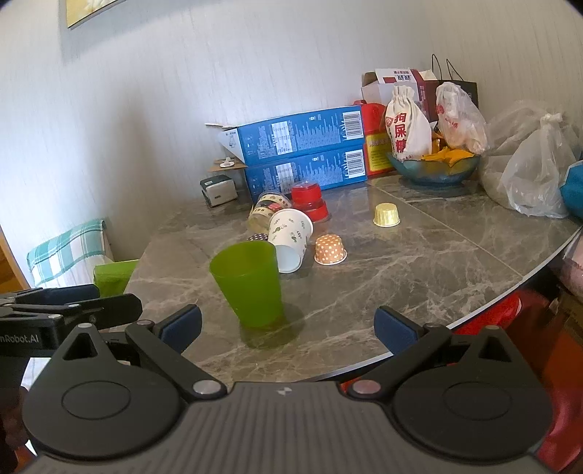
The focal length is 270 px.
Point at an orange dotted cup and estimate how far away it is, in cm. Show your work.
Pixel: (331, 252)
Opposite edges: (315, 249), (345, 249)
Size in pixels = 345 − 315 = 30 px
Physical size ≈ 4.4 cm
Distance = focal length × physical size ÷ size in pixels = 270 × 4.4 ÷ 30 = 39.6 cm
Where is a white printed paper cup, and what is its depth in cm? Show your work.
Pixel: (290, 228)
Opposite edges: (269, 234), (306, 247)
Size in pixels = √((306 − 269)² + (247 − 234)²) = 39 px
Physical size ≈ 5.7 cm
Distance = focal length × physical size ÷ size in pixels = 270 × 5.7 ÷ 39 = 39.5 cm
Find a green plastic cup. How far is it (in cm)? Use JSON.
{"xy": [247, 279], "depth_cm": 26.5}
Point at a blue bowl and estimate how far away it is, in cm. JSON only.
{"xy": [428, 173], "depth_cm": 52.8}
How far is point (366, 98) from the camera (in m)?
0.839
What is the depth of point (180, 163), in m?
0.837
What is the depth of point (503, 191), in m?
0.394
